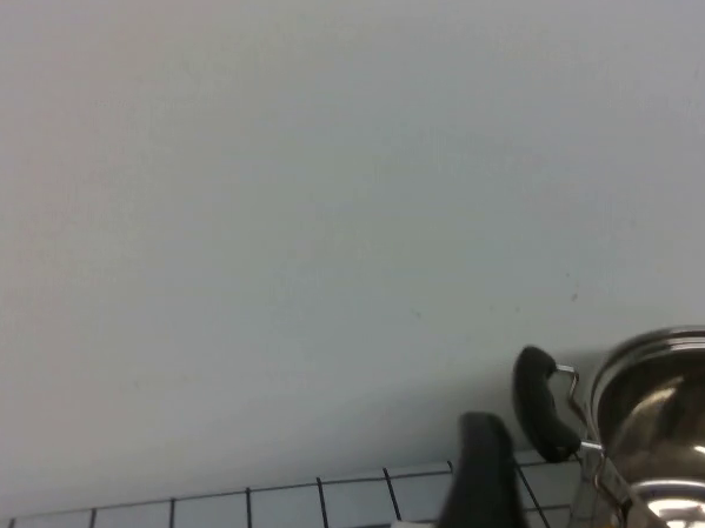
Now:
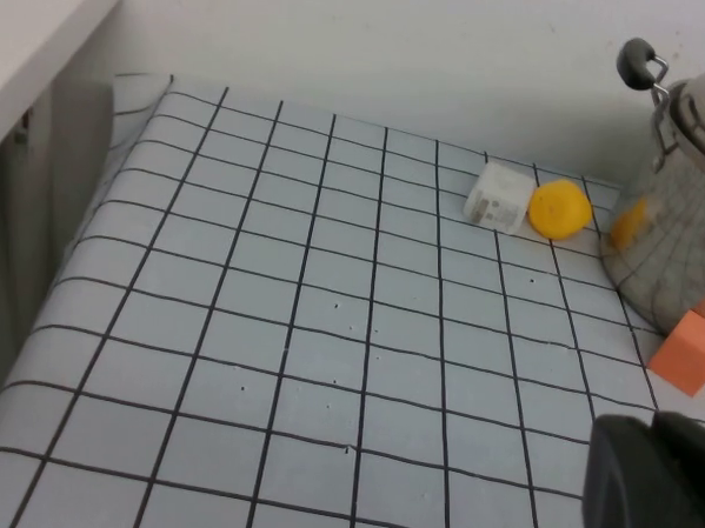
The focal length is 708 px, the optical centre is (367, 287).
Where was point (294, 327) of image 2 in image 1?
out of view
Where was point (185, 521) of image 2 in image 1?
out of view
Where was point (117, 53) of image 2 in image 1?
out of view
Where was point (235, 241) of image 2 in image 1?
out of view
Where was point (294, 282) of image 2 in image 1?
out of view
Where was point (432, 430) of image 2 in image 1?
out of view
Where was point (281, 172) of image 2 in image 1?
out of view
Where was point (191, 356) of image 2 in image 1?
out of view
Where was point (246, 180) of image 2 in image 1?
out of view
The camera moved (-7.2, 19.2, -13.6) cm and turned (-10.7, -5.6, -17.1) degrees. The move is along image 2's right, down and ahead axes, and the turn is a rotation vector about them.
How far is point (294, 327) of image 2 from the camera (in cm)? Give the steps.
Match in image 1: out of view, so can't triangulate
Depth ~ 45.9 cm
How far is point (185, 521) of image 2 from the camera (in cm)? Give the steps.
Match in image 1: out of view, so can't triangulate
Depth ~ 34.1 cm
